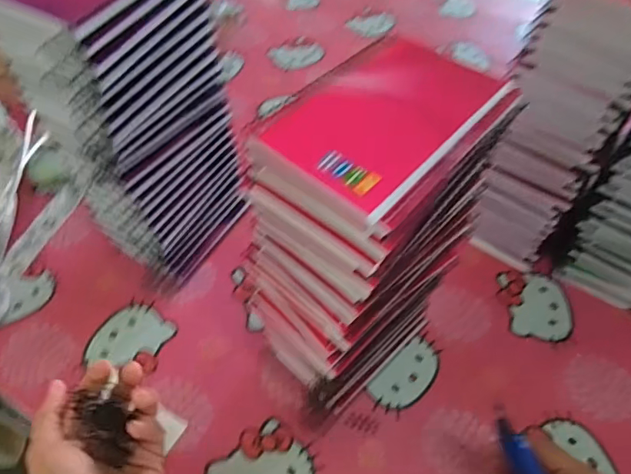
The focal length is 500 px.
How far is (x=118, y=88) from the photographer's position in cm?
35.4

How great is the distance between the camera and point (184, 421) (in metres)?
0.450

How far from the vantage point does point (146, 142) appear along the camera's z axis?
41.7cm

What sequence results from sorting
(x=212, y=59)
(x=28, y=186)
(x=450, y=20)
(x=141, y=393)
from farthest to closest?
(x=450, y=20), (x=28, y=186), (x=212, y=59), (x=141, y=393)

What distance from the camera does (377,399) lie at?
0.461 metres

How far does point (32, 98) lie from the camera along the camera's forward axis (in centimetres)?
38.7

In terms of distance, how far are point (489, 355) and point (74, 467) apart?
362mm

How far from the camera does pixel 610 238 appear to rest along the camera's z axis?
473 mm

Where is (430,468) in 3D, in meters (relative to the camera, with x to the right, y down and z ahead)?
(0.098, 0.197, 0.425)

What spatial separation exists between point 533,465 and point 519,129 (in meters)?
0.276

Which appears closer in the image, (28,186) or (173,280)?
(173,280)

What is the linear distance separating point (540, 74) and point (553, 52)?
2.0cm

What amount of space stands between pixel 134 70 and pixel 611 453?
49.7 cm

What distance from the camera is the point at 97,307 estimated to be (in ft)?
1.694

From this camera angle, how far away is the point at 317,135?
0.847 feet

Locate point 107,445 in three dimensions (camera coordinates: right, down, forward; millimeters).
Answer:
(-140, 141, 346)

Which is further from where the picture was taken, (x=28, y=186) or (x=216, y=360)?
(x=28, y=186)

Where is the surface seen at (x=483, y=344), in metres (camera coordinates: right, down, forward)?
(0.167, 0.106, 0.492)

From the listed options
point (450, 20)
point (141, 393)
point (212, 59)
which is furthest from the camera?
point (450, 20)

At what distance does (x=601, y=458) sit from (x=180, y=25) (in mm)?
500

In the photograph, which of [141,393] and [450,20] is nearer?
[141,393]

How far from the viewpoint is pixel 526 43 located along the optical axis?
403 millimetres

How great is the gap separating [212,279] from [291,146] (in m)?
0.314
